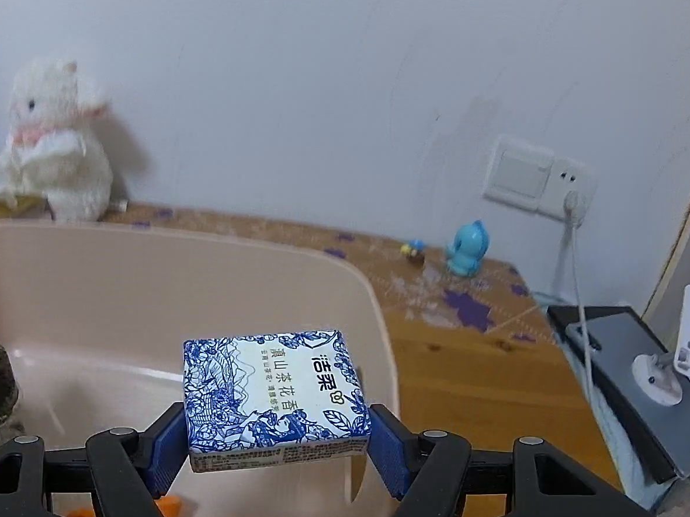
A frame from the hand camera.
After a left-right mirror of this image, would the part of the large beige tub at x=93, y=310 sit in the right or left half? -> right
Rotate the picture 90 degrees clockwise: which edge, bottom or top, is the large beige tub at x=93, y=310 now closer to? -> top
